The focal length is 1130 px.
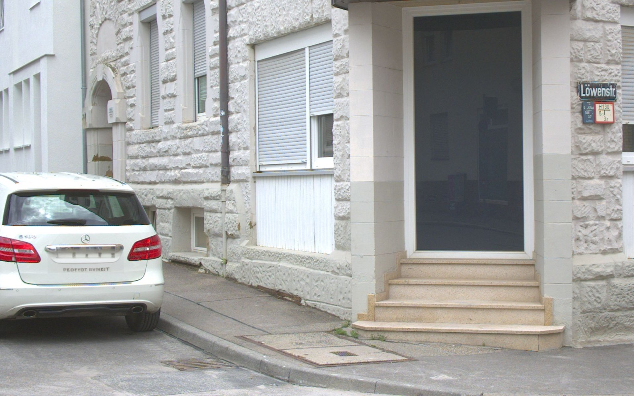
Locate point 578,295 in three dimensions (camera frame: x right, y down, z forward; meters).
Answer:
(2.33, 0.89, 9.99)

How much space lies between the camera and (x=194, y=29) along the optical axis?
16.0 m

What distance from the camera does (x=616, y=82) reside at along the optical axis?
10.5 metres

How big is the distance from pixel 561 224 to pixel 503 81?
5.21ft

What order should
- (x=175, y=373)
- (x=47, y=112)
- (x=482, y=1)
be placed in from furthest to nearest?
1. (x=47, y=112)
2. (x=482, y=1)
3. (x=175, y=373)

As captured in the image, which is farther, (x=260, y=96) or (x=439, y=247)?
(x=260, y=96)

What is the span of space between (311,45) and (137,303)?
3.58 m

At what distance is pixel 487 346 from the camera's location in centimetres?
986

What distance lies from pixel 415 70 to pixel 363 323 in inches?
98.1

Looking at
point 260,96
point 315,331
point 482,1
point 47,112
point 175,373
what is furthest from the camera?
point 47,112

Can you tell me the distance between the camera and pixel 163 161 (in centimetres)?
1728

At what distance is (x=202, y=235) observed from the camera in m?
16.3

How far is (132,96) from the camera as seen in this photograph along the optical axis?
18.8m

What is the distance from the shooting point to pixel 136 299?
34.3 ft

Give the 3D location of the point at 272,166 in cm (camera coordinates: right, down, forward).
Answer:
(-50, -33, 1348)

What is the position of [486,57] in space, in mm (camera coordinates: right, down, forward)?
(1645, -1294, 10813)

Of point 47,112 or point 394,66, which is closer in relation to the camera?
point 394,66

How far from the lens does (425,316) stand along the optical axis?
34.1 feet

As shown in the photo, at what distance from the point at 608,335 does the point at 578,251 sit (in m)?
0.94

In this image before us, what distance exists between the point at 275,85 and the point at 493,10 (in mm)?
3445

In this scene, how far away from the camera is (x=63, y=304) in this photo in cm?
1019

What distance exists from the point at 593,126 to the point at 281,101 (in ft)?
13.7

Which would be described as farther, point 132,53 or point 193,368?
point 132,53
